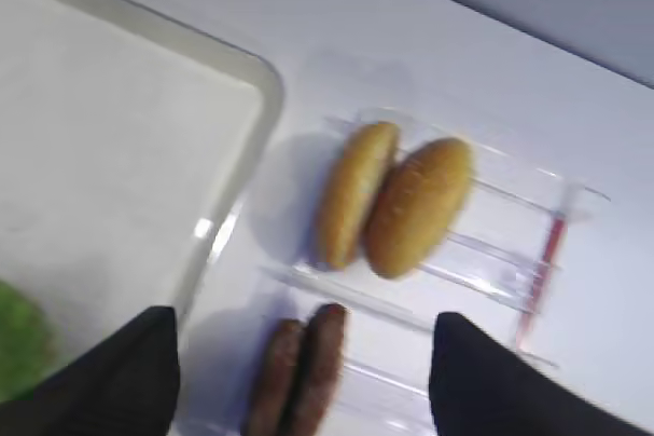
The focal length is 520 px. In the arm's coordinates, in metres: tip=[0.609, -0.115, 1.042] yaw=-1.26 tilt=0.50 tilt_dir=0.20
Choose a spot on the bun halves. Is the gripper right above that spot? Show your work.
Bun halves: pixel (394, 207)
Where the gripper would land: (285, 307)
Error right in the picture: about 0.060 m
Error up in the picture: about 0.059 m
Picture right, in the arm's axes = (cos(yaw), sin(yaw)) = (cos(-1.26), sin(-1.26)) = (0.306, -0.952)
Picture up, in the arm's axes = (-sin(yaw), cos(yaw)) = (0.952, 0.306)
Move = error right * picture right + error up * picture up = 0.060 * (0.306, -0.952) + 0.059 * (0.952, 0.306) = (0.075, -0.039) m
Goal = tip + move = (0.609, -0.115) + (0.075, -0.039) = (0.684, -0.154) m
Length of the move = sqrt(0.075^2 + (-0.039)^2) = 0.085 m
Lined up (within 0.02 m)? 0.085 >= 0.02, so no
